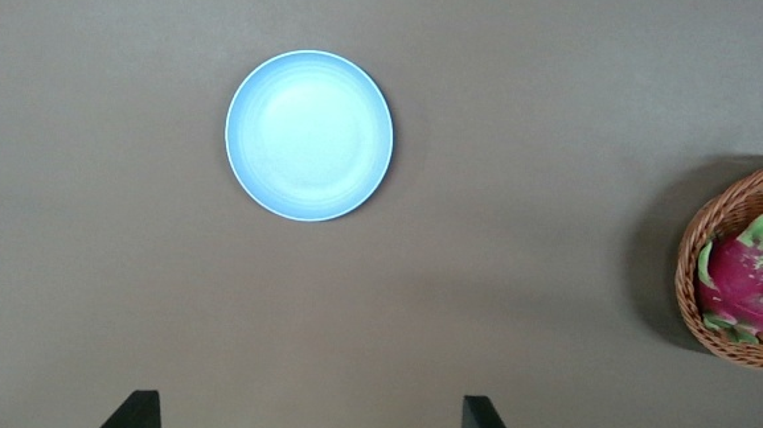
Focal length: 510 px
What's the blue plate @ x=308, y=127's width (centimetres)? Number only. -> 19.8
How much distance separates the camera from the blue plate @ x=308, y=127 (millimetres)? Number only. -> 619
